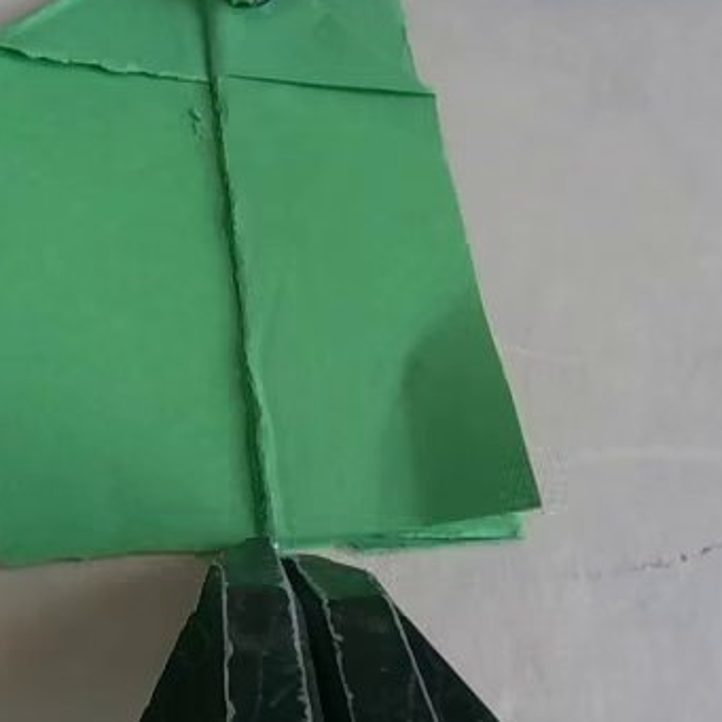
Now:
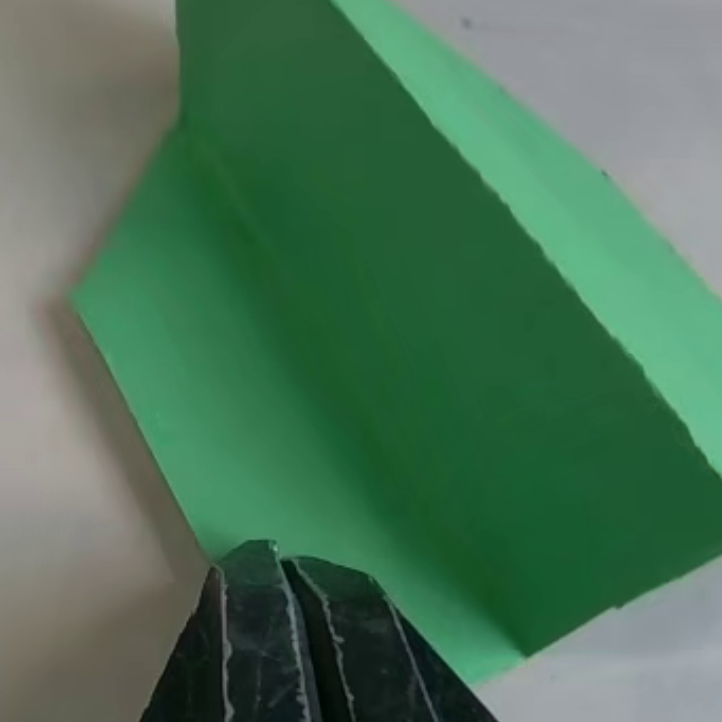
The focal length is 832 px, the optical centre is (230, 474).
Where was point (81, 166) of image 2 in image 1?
out of view
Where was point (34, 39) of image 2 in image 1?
out of view
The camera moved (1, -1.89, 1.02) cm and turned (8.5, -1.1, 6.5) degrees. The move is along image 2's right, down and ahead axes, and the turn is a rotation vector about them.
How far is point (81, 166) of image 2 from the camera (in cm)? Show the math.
Same point in image 1: out of view, so can't triangulate
Depth: about 14.0 cm
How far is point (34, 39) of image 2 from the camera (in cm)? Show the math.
Same point in image 1: out of view, so can't triangulate
Depth: about 15.3 cm
